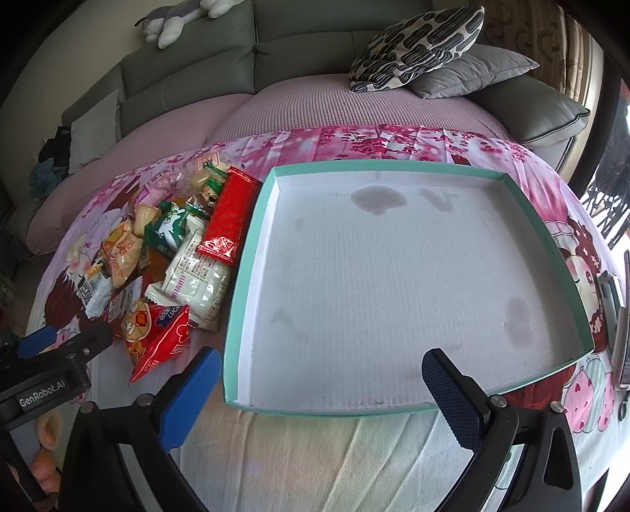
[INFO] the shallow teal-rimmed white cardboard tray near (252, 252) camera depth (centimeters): 19.0
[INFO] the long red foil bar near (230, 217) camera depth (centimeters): 20.1
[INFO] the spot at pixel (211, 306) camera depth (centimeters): 17.3
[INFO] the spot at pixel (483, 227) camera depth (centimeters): 20.6
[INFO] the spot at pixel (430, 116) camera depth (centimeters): 37.1
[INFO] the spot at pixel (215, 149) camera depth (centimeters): 36.3
